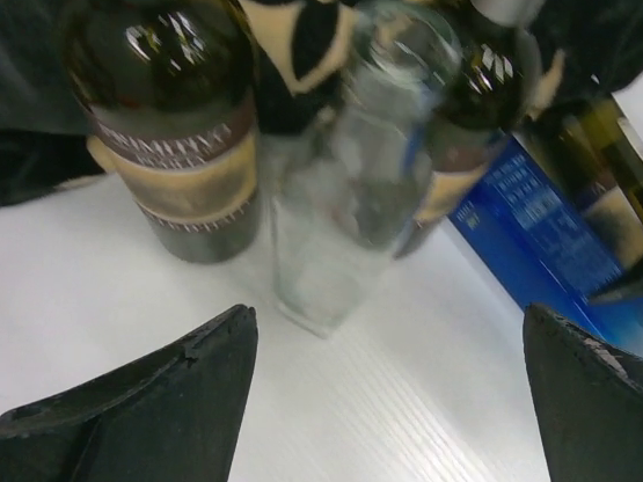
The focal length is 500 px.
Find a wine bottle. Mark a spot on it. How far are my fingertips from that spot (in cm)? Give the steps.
Where the fingertips would meet: at (388, 315), depth ≈ 14.9 cm
Wine bottle: at (156, 39), depth ≈ 17.3 cm
Forward = object depth - fingertip depth = 17.3 - 14.9 = 2.4 cm
Right of the fingertips ≈ -8.1 cm
Down from the fingertips ≈ -9.3 cm
Straight-line distance = √(forward² + right² + down²) = √(2.4² + (-8.1)² + (-9.3)²) = 12.6 cm
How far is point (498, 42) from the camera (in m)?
0.199
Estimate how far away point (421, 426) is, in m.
0.348
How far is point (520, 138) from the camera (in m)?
0.421
